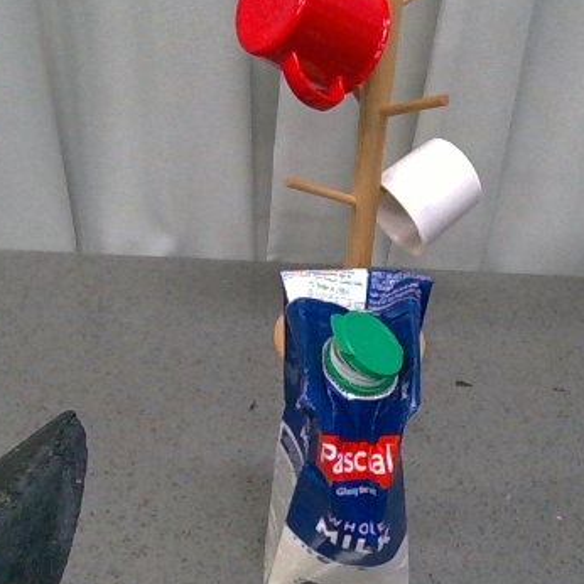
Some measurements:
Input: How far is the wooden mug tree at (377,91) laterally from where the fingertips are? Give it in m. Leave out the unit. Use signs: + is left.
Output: -0.043
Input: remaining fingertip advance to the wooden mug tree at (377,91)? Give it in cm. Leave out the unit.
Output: 38.9
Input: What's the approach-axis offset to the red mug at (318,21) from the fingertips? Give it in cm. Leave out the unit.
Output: 33.4
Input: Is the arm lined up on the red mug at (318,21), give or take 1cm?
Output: no
